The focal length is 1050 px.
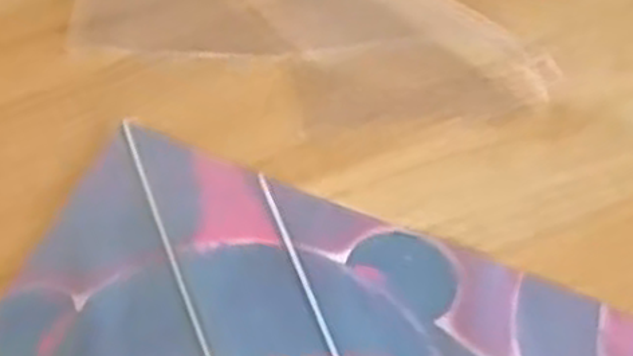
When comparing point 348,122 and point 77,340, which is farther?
point 348,122

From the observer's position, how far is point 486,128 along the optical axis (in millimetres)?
563

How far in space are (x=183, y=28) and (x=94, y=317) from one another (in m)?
0.19

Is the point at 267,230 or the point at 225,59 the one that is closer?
the point at 267,230

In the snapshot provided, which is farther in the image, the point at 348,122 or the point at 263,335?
the point at 348,122

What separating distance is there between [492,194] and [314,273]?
0.10 meters

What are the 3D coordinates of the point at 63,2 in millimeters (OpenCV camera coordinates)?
(-149, -104, 610)

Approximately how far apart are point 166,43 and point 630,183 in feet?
0.86

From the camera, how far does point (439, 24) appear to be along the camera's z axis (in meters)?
0.60

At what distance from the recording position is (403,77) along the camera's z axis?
0.58 m

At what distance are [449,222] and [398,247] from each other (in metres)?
0.03

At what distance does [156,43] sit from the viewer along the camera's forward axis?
0.59 metres

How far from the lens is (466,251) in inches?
20.39

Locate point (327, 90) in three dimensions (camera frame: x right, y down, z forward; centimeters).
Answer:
(0.6, -4.8, 57.7)

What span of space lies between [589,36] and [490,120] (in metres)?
0.08

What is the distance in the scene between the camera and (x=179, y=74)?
1.904ft

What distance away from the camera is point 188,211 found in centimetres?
52.5

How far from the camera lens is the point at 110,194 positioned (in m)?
0.53

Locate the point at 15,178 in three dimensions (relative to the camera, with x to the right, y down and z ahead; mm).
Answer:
(-157, 0, 542)

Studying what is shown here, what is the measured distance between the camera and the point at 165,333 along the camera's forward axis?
1.591 feet

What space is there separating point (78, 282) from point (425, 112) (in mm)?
204
